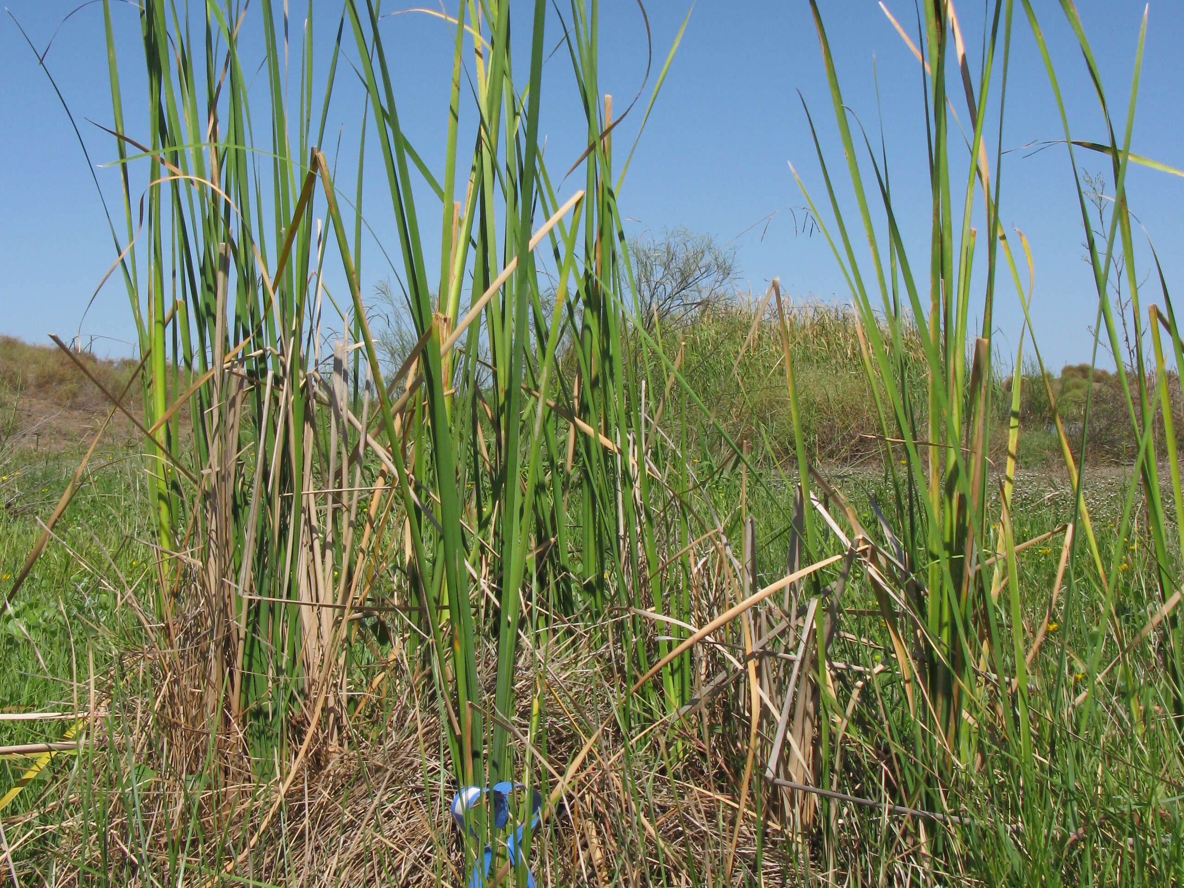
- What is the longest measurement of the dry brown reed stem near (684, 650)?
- approx. 0.45 meters
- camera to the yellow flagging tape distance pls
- approx. 1.57 meters
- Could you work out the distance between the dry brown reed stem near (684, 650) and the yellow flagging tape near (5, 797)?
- approx. 0.86 meters
